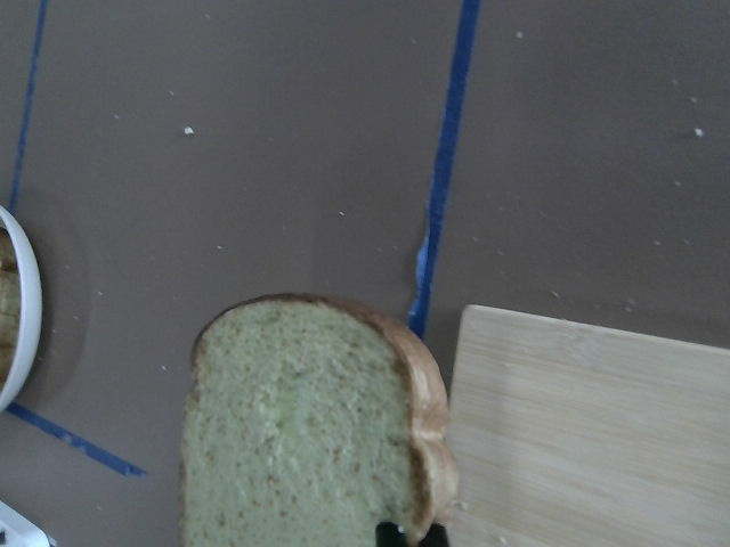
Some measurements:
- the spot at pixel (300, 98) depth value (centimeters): 32.2
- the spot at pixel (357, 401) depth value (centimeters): 15.3
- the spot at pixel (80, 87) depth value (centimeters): 43.1
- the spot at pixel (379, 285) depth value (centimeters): 28.9
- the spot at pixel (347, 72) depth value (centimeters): 30.6
